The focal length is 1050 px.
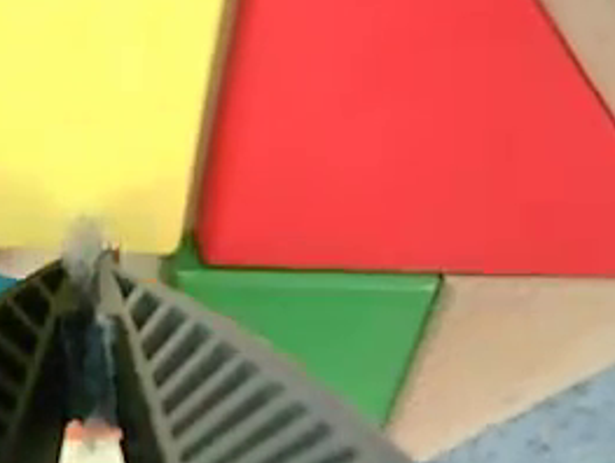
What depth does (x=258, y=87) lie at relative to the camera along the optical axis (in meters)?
0.12

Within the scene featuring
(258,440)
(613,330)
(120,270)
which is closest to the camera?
(258,440)

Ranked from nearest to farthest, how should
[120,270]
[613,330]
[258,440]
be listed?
[258,440] < [120,270] < [613,330]

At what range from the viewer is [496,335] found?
154mm

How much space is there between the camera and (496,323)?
152 millimetres

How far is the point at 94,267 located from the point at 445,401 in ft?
0.20

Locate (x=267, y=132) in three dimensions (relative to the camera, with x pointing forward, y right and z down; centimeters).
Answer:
(12.0, -0.4, -1.1)

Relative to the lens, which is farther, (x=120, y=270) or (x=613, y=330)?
(x=613, y=330)

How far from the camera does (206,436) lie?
96 mm

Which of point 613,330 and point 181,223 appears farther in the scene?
point 613,330

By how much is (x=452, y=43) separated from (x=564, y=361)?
0.06 metres

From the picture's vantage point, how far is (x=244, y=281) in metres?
0.13

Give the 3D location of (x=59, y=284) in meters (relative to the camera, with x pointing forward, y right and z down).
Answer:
(0.121, -0.029, 0.006)

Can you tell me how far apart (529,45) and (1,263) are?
0.222 feet

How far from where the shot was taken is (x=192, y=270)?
0.13 m

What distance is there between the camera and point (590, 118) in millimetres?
129

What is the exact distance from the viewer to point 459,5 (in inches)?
4.51

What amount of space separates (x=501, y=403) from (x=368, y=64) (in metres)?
0.07

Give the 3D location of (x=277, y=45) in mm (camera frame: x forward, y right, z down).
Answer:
(113, -3, -20)

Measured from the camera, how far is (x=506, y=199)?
0.14 metres

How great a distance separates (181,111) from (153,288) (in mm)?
20

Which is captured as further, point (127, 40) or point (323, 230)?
point (323, 230)

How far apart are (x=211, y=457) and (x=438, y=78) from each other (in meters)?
0.05
